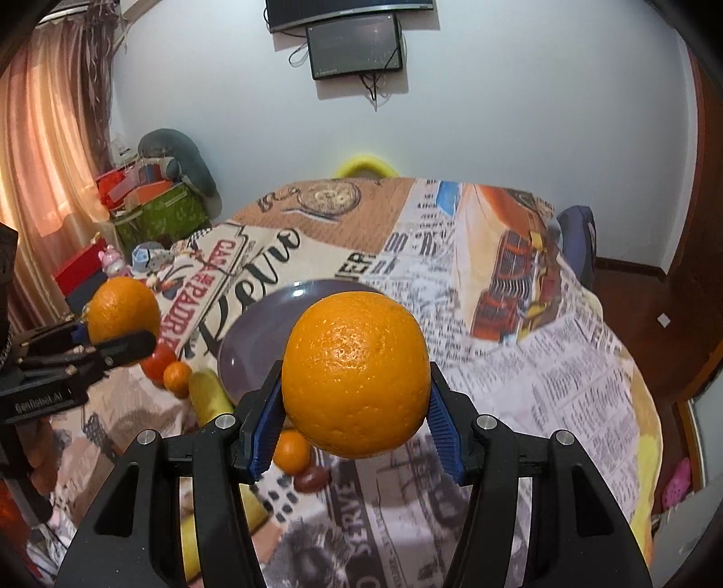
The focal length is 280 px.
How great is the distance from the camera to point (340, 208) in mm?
535

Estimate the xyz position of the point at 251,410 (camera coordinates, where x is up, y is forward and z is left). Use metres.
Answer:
(-0.035, 0.081, 0.033)

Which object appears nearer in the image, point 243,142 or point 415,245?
point 415,245

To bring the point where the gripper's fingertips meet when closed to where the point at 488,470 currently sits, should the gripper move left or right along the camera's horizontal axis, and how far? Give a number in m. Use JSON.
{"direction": "right", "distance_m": 0.032}

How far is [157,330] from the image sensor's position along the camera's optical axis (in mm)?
158

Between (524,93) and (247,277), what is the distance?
1.344 metres

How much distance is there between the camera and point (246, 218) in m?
0.530

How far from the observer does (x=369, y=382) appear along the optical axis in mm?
84

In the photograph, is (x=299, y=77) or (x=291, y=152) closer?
(x=299, y=77)

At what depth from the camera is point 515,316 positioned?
0.910ft

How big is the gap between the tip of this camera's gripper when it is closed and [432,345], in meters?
0.159

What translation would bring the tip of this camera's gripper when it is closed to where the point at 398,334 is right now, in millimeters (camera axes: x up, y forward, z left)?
(25, -36, -14)

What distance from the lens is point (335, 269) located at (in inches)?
16.44

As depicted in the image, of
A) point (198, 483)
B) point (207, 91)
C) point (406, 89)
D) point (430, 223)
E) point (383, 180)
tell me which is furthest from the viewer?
point (207, 91)

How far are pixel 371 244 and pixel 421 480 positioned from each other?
14.44 inches

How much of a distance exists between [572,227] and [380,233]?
1106mm

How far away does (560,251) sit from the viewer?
1.277ft

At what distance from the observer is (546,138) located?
910mm

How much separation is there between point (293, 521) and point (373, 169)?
1311 millimetres

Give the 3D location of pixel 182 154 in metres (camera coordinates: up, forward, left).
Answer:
(0.798, 1.169, 0.934)

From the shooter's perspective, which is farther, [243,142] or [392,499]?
[243,142]

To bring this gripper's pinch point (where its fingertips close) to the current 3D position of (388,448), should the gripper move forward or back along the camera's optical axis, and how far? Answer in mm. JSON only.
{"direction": "back", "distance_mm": 42}

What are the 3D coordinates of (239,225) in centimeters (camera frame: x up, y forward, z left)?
(14.8, 51.3, 22.7)

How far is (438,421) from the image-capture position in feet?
0.276

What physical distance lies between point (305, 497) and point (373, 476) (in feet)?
0.179

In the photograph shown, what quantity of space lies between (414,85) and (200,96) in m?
1.137

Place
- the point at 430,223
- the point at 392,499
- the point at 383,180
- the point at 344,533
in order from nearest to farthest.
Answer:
1. the point at 344,533
2. the point at 392,499
3. the point at 430,223
4. the point at 383,180
